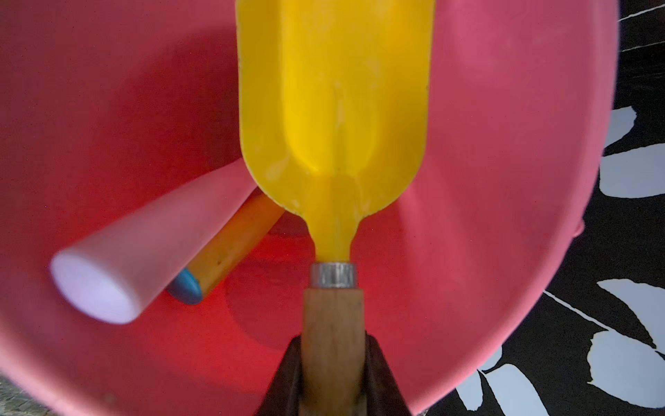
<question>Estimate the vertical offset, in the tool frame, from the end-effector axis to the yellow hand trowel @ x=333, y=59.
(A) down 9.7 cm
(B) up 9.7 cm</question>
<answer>(B)</answer>
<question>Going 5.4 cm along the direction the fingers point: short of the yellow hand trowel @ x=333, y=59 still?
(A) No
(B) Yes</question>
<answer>(A)</answer>
